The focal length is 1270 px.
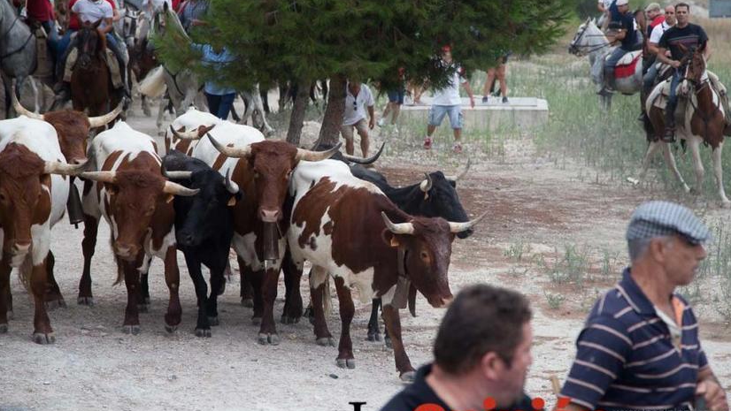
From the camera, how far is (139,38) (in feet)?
74.8

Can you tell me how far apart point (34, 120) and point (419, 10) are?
502 centimetres

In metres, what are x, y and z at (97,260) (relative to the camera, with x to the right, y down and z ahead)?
(-2.77, 0.57, 13.15)

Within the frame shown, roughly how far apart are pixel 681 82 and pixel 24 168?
10.4 m

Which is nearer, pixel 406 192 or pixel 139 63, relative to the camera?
pixel 406 192

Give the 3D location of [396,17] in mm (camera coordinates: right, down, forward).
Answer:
(361, -2169, 14593)

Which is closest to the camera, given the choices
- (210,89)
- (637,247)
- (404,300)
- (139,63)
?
(637,247)

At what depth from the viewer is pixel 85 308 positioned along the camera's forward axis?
11.0 m

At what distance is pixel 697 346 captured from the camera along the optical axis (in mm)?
4540

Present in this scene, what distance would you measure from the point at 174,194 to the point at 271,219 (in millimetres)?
791

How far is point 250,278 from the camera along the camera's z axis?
435 inches

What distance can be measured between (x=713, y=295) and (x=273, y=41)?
572 centimetres

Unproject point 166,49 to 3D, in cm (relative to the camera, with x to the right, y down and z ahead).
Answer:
(-247, -194, 1581)

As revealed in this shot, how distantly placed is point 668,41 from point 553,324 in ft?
29.0

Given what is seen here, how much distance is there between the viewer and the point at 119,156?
35.1 feet

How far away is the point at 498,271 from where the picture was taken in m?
12.8

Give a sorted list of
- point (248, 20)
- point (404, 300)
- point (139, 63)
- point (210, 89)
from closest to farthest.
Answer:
point (404, 300)
point (248, 20)
point (210, 89)
point (139, 63)

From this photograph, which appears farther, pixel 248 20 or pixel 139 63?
pixel 139 63

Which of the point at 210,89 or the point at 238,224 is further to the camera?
the point at 210,89

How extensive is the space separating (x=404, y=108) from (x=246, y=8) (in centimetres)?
1077

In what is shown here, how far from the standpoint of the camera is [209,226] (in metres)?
10.2

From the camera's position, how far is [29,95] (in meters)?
23.1

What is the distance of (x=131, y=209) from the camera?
9.82 metres
